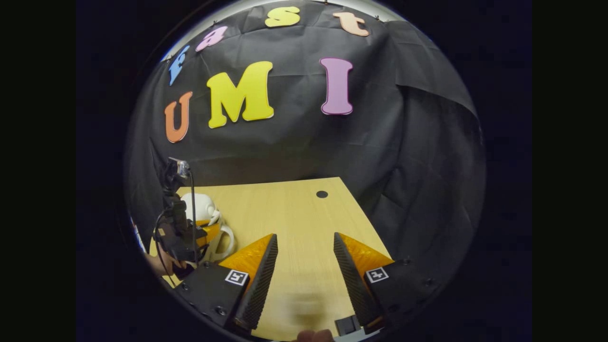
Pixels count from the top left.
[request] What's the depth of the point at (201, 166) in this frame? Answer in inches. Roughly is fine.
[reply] 28 in
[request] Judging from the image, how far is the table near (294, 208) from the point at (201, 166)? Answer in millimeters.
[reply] 600 mm
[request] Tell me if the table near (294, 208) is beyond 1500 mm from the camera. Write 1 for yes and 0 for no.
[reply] 0
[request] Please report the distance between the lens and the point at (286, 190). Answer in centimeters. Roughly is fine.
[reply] 73 cm
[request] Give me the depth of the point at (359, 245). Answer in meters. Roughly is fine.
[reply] 0.11 m
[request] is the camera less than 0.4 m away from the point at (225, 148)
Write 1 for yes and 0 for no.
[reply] 0
